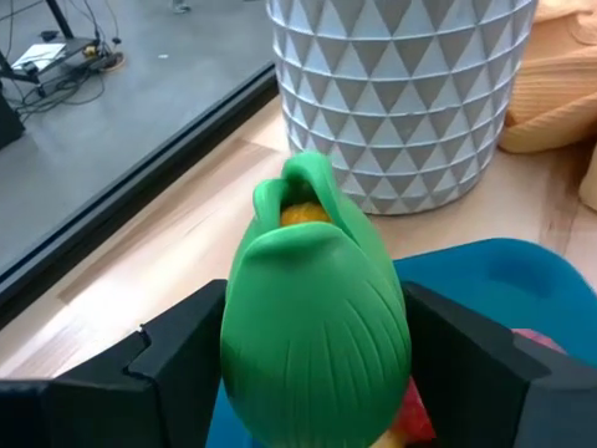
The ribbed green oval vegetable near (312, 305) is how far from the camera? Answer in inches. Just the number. 2.9
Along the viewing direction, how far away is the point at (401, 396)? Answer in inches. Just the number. 3.3
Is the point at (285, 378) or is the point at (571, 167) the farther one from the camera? point at (571, 167)
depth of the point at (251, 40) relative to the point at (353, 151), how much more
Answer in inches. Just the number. 89.9
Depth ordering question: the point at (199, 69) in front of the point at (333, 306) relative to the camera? nope
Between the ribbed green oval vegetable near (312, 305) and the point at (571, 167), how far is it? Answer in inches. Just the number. 9.7
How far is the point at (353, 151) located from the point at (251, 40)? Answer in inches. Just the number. 100.6
